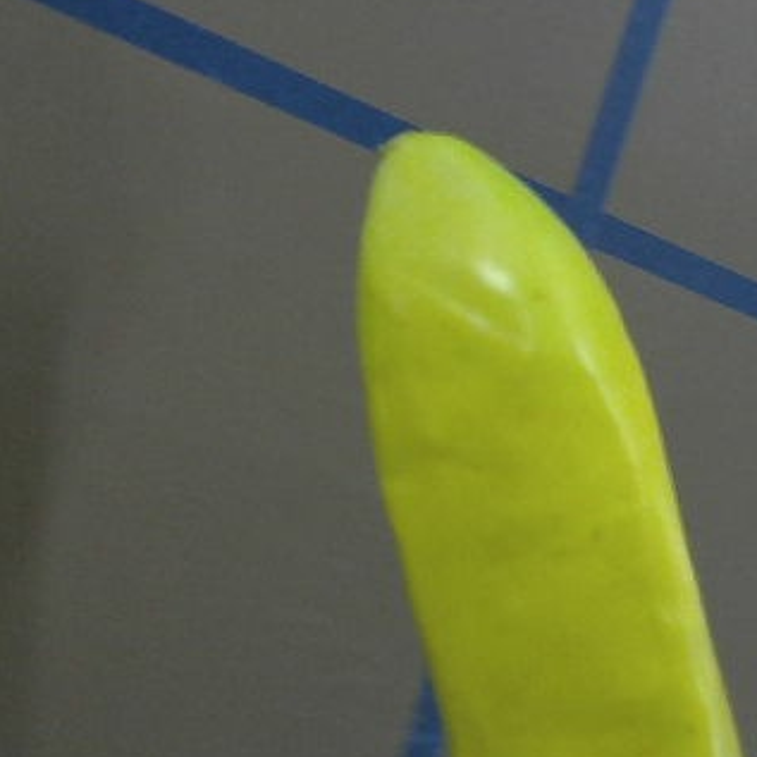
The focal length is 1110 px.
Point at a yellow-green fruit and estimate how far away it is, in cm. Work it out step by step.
Location: (531, 502)
Edge pixels: (400, 548), (671, 490)
Size in pixels = √((671 - 400)² + (548 - 490)²) = 277 px
True size ≈ 3.7 cm
Distance = focal length × true size / size in pixels = 1110 × 3.7 / 277 = 14.8 cm
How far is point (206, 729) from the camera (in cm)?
25.7
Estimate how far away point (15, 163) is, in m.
0.241
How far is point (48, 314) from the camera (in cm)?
24.3
